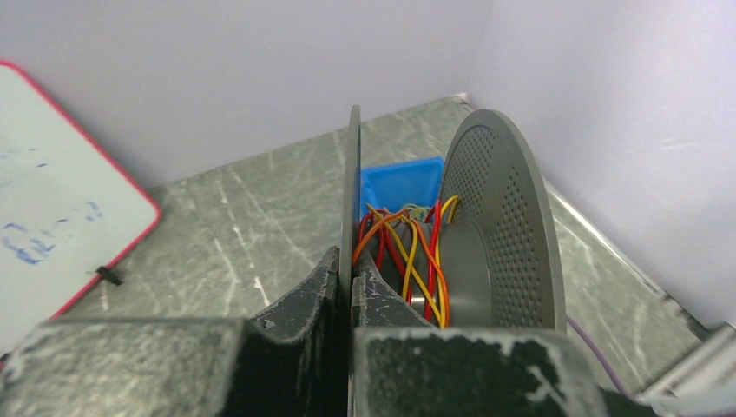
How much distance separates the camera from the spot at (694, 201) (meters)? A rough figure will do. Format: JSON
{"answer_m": 0.60}
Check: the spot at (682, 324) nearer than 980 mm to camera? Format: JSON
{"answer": true}
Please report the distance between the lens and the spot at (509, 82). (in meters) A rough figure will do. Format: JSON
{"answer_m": 0.84}
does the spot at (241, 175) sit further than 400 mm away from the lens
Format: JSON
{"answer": true}
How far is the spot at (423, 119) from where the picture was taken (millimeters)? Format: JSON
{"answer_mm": 898}
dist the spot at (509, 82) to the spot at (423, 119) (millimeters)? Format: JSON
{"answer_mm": 209}
